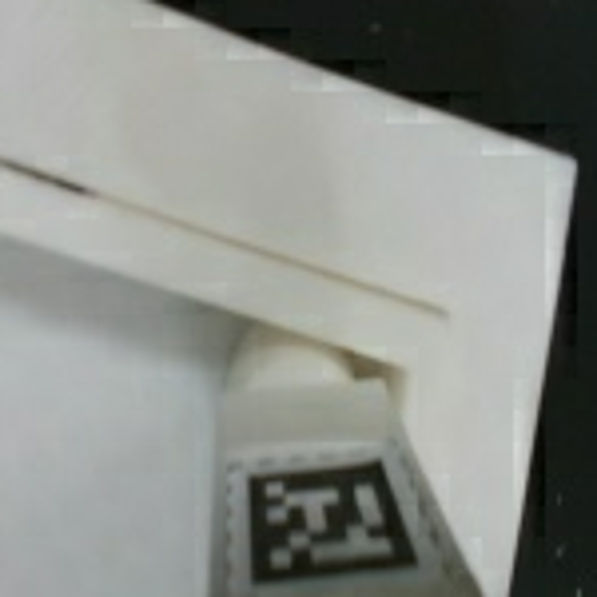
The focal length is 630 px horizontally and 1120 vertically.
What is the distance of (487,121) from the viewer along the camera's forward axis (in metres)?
0.149

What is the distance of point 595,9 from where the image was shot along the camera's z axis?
14.7cm

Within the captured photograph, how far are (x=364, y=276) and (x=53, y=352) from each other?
74mm

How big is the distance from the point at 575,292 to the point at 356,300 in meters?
0.065

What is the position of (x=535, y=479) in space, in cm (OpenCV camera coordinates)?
(6.0, 2.6, 16.0)

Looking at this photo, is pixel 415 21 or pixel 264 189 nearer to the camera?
pixel 264 189

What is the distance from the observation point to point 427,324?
12.4 cm

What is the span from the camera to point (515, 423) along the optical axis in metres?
0.127

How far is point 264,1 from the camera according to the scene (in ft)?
0.467

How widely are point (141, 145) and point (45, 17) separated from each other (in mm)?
20

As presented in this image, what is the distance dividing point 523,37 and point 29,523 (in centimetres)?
13.3

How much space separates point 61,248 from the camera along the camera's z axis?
118mm

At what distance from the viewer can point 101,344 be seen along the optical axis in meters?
0.146

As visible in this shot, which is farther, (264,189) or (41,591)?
(41,591)

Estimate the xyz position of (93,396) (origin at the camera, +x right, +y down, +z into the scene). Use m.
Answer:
(-0.048, 0.013, 0.147)

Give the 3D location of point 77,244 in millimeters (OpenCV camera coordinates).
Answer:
(-41, -6, 118)

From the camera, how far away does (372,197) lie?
0.120 m

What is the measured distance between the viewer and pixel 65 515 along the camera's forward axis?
15.0cm

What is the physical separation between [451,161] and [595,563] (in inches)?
3.31
